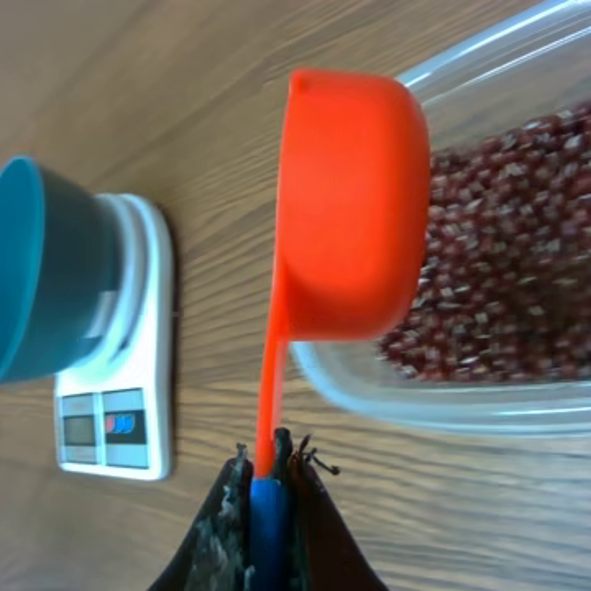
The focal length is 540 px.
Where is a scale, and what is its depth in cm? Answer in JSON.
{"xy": [112, 401], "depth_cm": 39.9}
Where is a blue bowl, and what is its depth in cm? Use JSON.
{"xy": [38, 278], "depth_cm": 31.9}
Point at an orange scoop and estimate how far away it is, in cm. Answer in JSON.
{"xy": [352, 178], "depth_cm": 10.0}
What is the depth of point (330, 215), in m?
0.100
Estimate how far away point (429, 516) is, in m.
0.230
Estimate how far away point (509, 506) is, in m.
0.208
